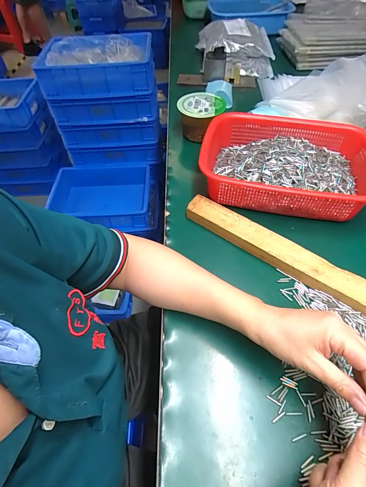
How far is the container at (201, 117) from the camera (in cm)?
60.3
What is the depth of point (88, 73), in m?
1.012
